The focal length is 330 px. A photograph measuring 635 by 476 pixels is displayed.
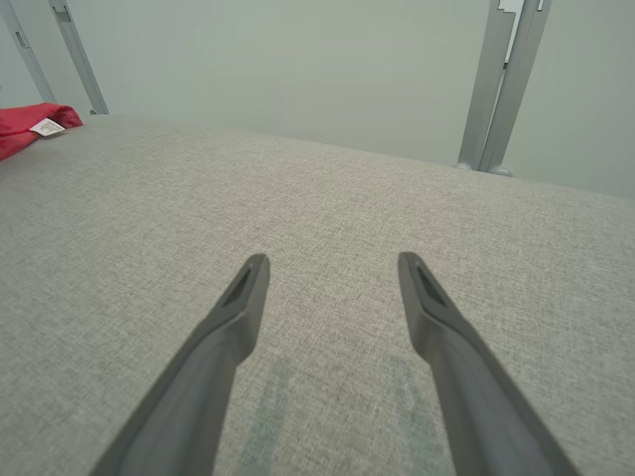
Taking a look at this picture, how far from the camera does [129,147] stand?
12.82 inches

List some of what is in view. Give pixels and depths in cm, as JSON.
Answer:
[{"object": "small white label", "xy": [47, 127], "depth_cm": 37.1}]

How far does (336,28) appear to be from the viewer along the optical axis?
0.515 meters

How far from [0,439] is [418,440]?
14.8cm

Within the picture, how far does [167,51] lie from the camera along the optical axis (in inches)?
27.19

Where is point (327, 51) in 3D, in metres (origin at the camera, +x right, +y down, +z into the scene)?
(0.016, -0.314, 0.542)

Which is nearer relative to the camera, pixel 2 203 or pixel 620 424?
pixel 620 424

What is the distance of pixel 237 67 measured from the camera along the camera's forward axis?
2.089ft

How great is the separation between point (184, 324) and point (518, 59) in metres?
0.526

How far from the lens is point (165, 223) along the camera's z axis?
0.208 m

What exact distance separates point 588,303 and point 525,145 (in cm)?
43.1

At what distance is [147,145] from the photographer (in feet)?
1.087

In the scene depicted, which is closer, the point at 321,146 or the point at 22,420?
the point at 22,420

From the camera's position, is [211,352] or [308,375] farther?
[308,375]

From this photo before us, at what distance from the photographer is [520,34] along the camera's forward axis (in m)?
0.417

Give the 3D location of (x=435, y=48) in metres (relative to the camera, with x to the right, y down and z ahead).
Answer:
(0.173, -0.278, 0.470)

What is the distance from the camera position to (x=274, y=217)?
0.206 meters

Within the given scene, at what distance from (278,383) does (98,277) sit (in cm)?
12.0
